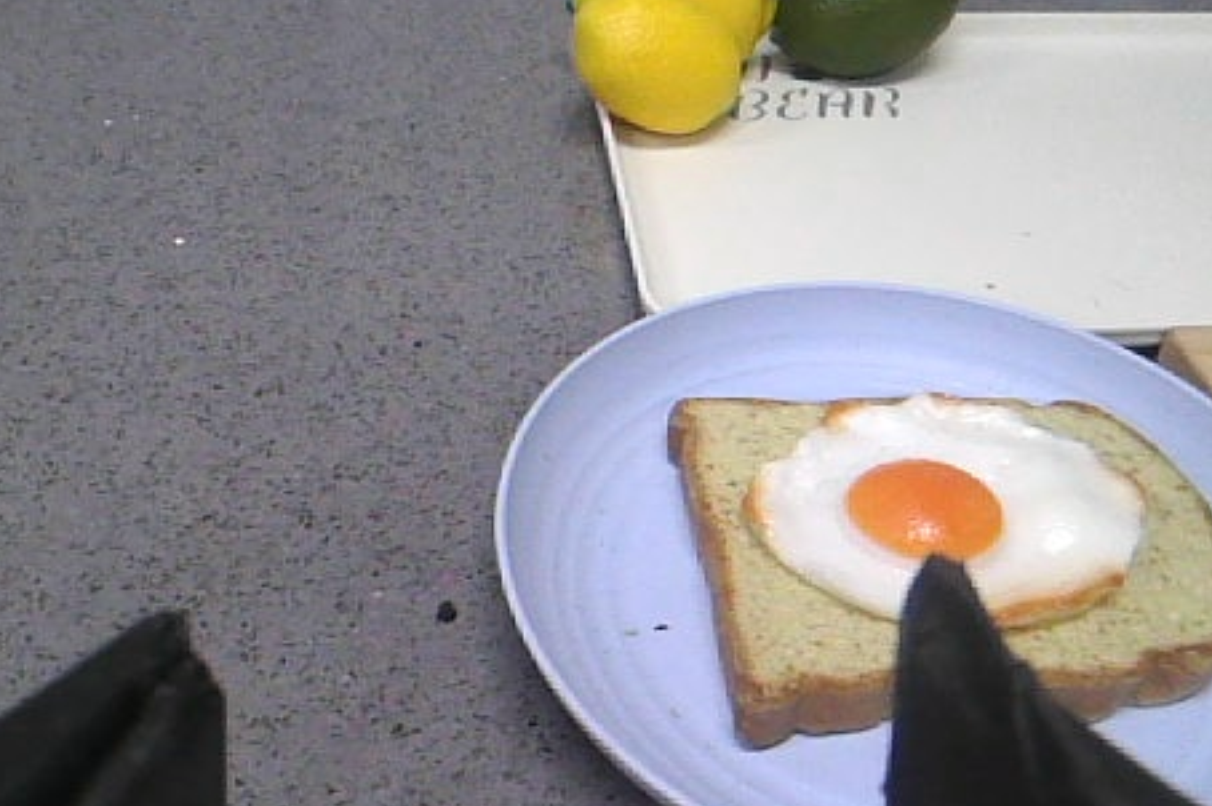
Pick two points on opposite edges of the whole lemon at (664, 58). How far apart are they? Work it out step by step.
Real span ≈ 6.9 cm
Endpoints: (575, 58), (740, 58)
Span in pixels = 740 - 575 = 165 px
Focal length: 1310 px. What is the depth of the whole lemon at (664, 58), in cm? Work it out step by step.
Distance = focal length * real span / span in pixels = 1310 * 6.9 / 165 = 54.8 cm
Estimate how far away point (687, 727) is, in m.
0.326
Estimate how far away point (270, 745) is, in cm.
32.2
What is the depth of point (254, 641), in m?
0.348
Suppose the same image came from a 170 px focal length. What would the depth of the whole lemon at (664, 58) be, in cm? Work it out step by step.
Distance = focal length * real span / span in pixels = 170 * 6.9 / 165 = 7.1 cm
